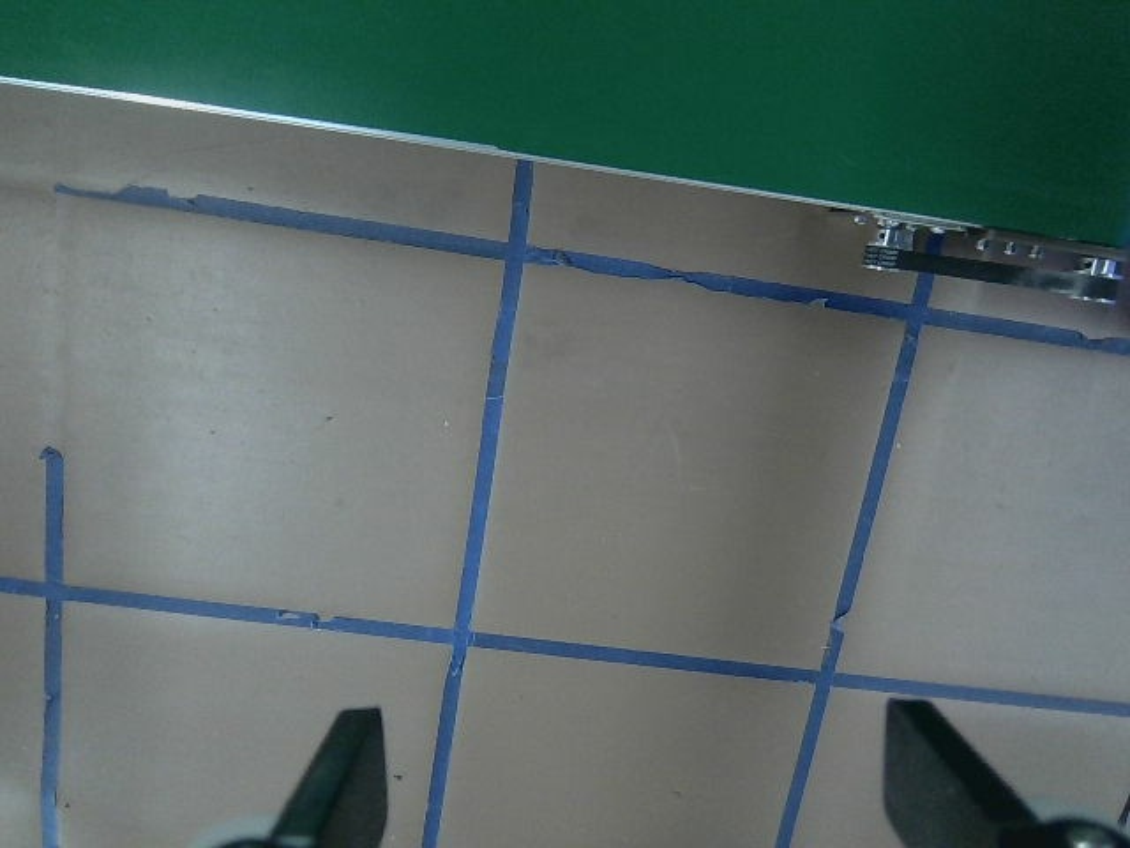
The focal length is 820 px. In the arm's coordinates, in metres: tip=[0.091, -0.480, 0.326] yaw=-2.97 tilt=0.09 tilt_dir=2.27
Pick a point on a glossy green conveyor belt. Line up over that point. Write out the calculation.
Glossy green conveyor belt: pixel (979, 113)
Where the gripper would land: (564, 427)
Error right in the image ≈ 0.196 m
Error up in the image ≈ 0.160 m
Image right, in the arm's axes = (cos(yaw), sin(yaw)) = (cos(-2.97), sin(-2.97)) = (-0.985, -0.171)
Image up, in the arm's axes = (-sin(yaw), cos(yaw)) = (0.171, -0.985)
Move = error right * image right + error up * image up = 0.196 * (-0.985, -0.171) + 0.160 * (0.171, -0.985) = (-0.166, -0.191) m
New position = tip + move = (0.091, -0.480) + (-0.166, -0.191) = (-0.075, -0.671) m
Length of the move = sqrt((-0.166)^2 + (-0.191)^2) = 0.253 m
Lined up before the move (within 0.02 m)? 0.253 >= 0.02, so no
